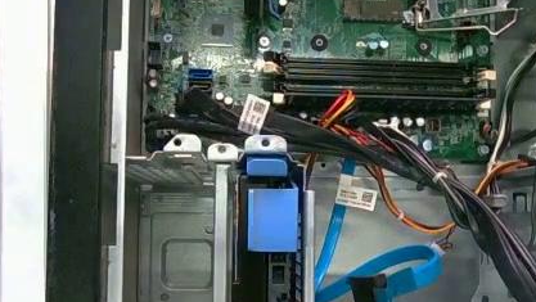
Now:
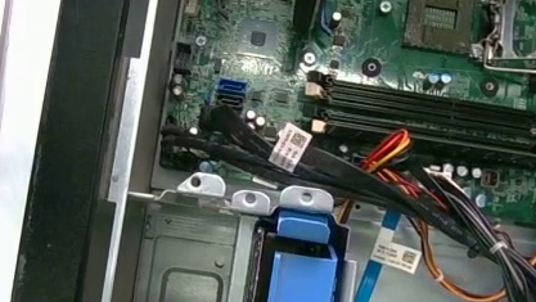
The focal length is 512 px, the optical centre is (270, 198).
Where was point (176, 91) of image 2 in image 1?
[152, 84]
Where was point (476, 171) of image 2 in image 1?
[419, 120]
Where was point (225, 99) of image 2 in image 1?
[196, 86]
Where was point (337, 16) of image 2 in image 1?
[283, 1]
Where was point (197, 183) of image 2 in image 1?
[178, 142]
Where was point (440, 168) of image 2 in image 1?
[387, 121]
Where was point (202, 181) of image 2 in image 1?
[182, 141]
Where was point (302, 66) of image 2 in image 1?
[259, 49]
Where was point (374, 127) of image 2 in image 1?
[327, 93]
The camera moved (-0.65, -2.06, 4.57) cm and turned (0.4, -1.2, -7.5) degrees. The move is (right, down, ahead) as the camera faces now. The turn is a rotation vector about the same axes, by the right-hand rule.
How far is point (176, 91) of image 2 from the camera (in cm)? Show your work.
Match in image 1: (152, 84)
Lens distortion: small
Without the rotation = (152, 84) rotated by (-0.4, 1.2, 7.5) degrees = (179, 75)
Shift in y = 75 − 91 = -16 px
Pixels from centre = 75 − 198 = -123 px
Depth = (focal length × move down − pixels from centre × move ahead) ÷ shift = (512 × (-2.06) − (-123) × 4.57) ÷ (-16) = (-1054.72 − (-562.11)) ÷ (-16) = -492.61 ÷ (-16) = 30.8 cm
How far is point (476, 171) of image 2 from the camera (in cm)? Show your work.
Match in image 1: (419, 120)
Lens distortion: small
Without the rotation = (419, 120) rotated by (-0.4, 1.2, 7.5) degrees = (439, 144)
Shift in x = 439 − 476 = -37 px
Pixels from centre = 439 − 270 = 169 px
Depth = (focal length × move right − pixels from centre × move ahead) ÷ shift = (512 × (-0.65) − 169 × 4.57) ÷ (-37) = (-332.8 − 772.33) ÷ (-37) = -1105.13 ÷ (-37) = 29.9 cm
